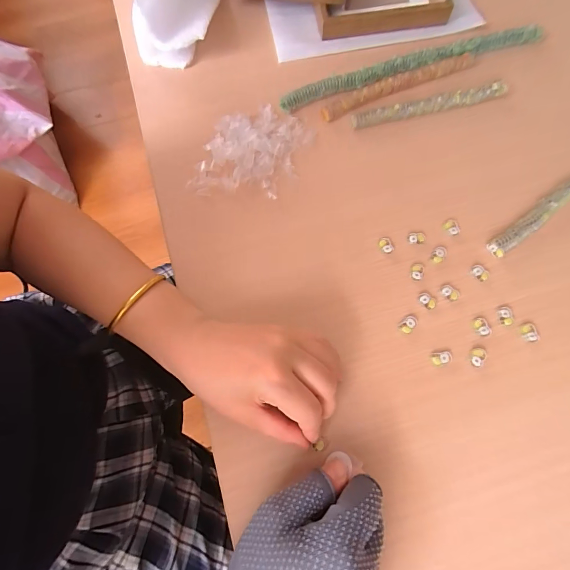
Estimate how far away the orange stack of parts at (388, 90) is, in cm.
37.9
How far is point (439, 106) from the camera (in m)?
0.363
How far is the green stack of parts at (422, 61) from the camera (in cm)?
38.9
